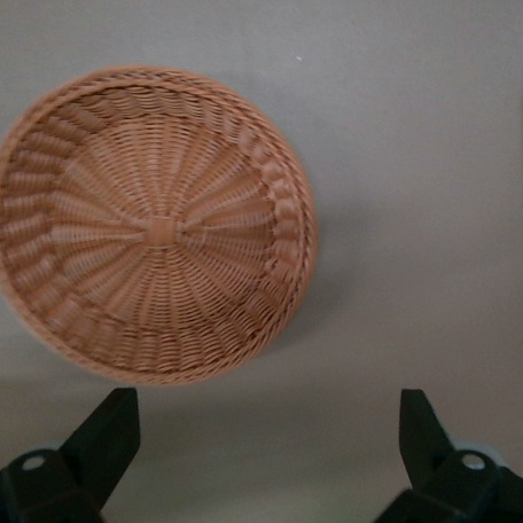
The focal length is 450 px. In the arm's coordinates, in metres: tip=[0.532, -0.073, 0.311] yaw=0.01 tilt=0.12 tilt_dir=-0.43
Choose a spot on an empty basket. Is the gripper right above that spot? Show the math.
Empty basket: pixel (151, 226)
Where the gripper would land: (260, 242)
Error right in the picture ~ -0.106 m
Error up in the picture ~ 0.019 m
Picture right, in the arm's axes = (cos(yaw), sin(yaw)) = (cos(0.01), sin(0.01)) = (1.000, 0.010)
Picture up, in the arm's axes = (-sin(yaw), cos(yaw)) = (-0.010, 1.000)
Move = error right * picture right + error up * picture up = -0.106 * (1.000, 0.010) + 0.019 * (-0.010, 1.000) = (-0.106, 0.018) m
New position = tip + move = (0.532, -0.073) + (-0.106, 0.018) = (0.426, -0.055) m
Length of the move = sqrt((-0.106)**2 + 0.018**2) = 0.108 m
Lined up (within 0.02 m)? 0.108 >= 0.02, so no
